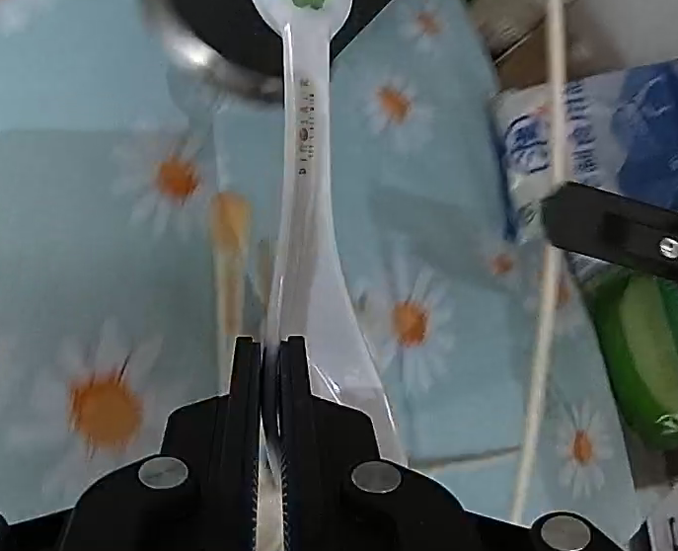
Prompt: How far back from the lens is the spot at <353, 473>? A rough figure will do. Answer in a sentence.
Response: The spot at <353, 473> sits 8 cm from the camera.

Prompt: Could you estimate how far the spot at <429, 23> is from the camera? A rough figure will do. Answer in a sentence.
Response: From the lens, the spot at <429, 23> is about 41 cm away.

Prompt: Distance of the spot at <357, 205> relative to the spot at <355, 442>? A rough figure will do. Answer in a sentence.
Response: From the spot at <355, 442> to the spot at <357, 205> it is 22 cm.

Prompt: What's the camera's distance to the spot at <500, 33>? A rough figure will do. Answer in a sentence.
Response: In camera coordinates, the spot at <500, 33> has a depth of 42 cm.

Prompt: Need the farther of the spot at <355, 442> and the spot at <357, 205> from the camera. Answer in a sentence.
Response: Between the spot at <355, 442> and the spot at <357, 205>, the more distant from the lens is the spot at <357, 205>.

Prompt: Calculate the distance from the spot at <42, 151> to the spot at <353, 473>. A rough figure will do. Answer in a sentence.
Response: The distance separating the spot at <42, 151> and the spot at <353, 473> is roughly 20 cm.

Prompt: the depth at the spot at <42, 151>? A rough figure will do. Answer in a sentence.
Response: In this image, the depth of the spot at <42, 151> is roughly 22 cm.

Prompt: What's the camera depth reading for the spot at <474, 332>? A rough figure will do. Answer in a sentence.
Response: The camera is separated from the spot at <474, 332> by 33 cm.

